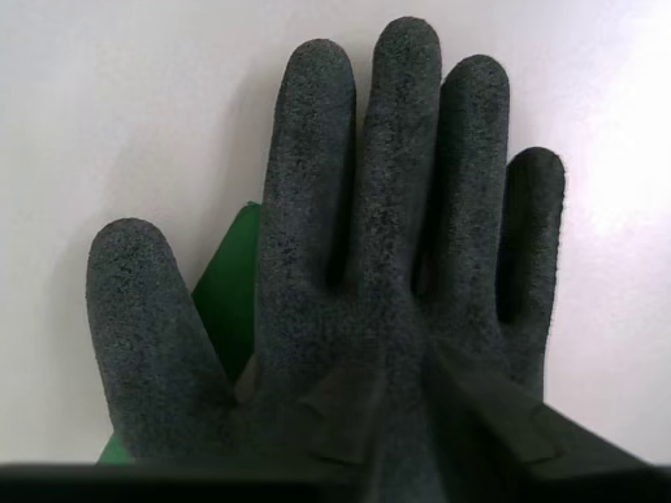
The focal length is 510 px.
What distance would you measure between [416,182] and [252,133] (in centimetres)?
5.8

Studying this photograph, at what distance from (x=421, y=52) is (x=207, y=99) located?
0.07m

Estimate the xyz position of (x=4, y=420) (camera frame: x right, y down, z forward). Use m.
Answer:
(-0.102, 0.052, 0.155)

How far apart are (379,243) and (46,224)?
4.03 inches

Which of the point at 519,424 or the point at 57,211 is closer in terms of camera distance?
the point at 519,424

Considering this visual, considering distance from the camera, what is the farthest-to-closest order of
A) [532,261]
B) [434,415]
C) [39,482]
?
[532,261] > [434,415] > [39,482]

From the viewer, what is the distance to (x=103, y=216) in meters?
0.15

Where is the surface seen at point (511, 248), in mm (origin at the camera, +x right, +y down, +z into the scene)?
(47, -1, 133)

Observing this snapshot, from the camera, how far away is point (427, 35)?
0.404ft

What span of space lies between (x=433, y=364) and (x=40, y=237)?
125mm

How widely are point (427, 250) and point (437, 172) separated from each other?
0.02 metres

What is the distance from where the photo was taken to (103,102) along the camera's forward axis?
5.97 inches

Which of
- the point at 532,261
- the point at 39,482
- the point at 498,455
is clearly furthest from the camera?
the point at 532,261

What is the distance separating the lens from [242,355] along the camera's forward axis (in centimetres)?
15.2

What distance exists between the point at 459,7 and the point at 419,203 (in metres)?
0.07

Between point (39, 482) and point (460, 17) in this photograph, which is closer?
point (39, 482)

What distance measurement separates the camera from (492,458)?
6.5 centimetres

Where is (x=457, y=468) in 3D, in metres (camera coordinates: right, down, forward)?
(0.019, 0.035, 0.079)

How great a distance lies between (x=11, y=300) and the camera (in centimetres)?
15.3

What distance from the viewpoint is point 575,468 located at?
54 mm

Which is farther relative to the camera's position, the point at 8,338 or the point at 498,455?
the point at 8,338

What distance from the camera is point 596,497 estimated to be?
0.04 m

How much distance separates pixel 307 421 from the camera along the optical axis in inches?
2.56
